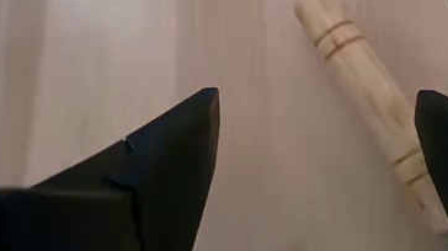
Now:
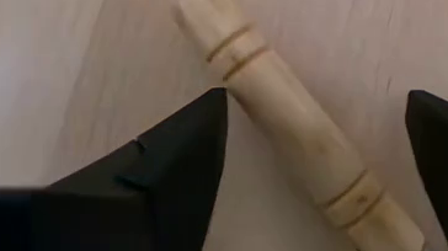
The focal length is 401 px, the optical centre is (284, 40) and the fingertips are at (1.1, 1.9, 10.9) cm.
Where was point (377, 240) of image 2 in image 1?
[430, 198]
